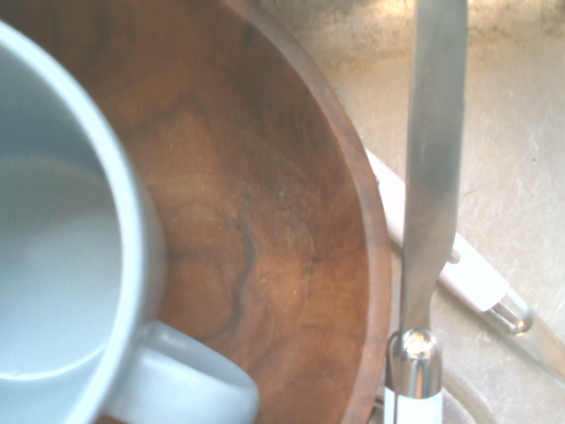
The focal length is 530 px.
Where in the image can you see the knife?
(430, 169)

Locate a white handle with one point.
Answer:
[463, 275]

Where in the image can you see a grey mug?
[62, 266]

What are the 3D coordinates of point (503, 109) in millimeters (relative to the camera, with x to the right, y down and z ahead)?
(68, -30, 167)

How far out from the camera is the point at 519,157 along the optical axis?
0.17 metres

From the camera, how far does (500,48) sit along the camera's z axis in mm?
169

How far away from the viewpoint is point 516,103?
0.548 ft

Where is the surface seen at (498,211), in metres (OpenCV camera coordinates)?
(0.065, 0.001, 0.163)

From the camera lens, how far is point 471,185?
0.16 meters

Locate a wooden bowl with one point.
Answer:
[274, 222]

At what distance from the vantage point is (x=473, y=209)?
0.534ft

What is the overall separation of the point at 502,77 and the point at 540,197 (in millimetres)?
39

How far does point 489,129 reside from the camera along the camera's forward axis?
6.53 inches

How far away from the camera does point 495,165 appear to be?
6.48 inches

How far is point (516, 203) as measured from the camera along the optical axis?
0.534ft
